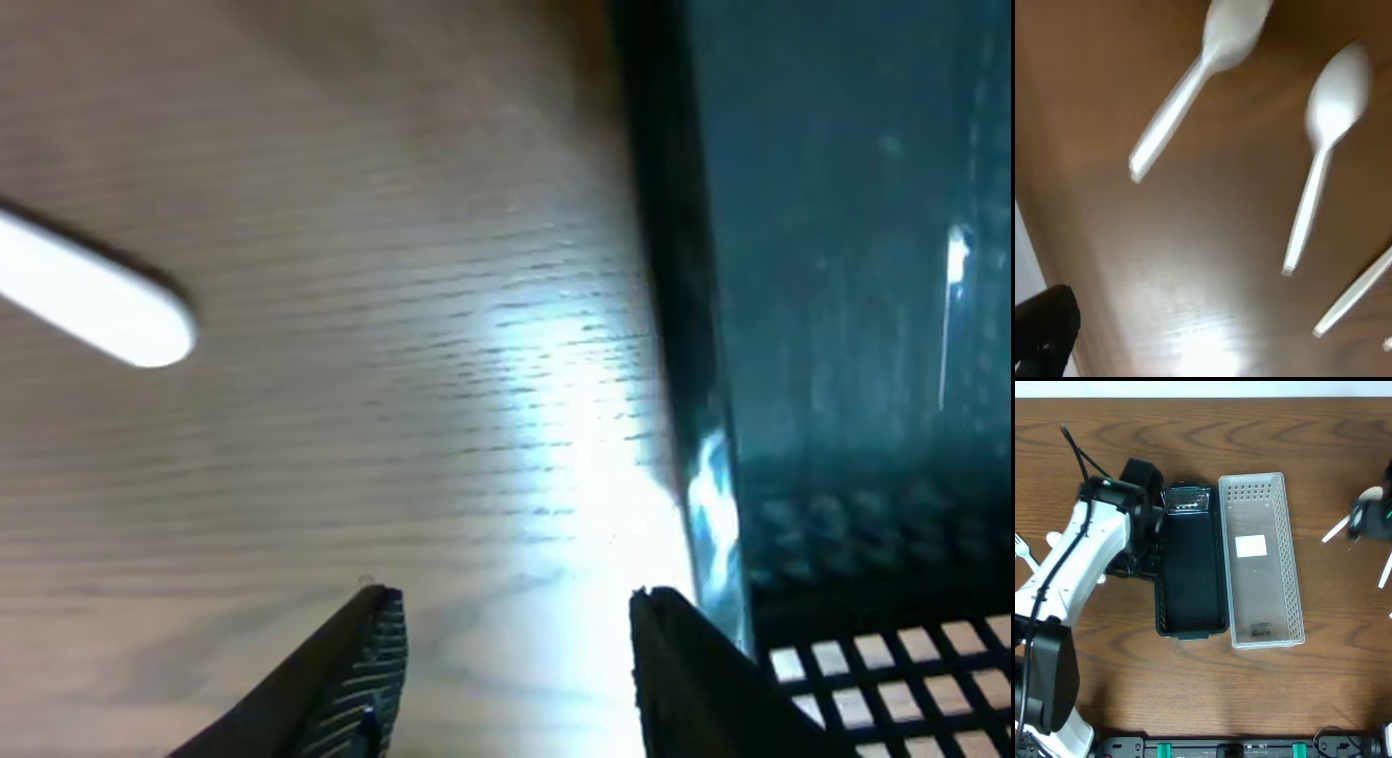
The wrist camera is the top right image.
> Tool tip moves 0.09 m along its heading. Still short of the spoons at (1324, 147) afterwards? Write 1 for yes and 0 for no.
1
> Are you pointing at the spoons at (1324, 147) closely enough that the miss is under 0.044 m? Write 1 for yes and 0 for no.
0
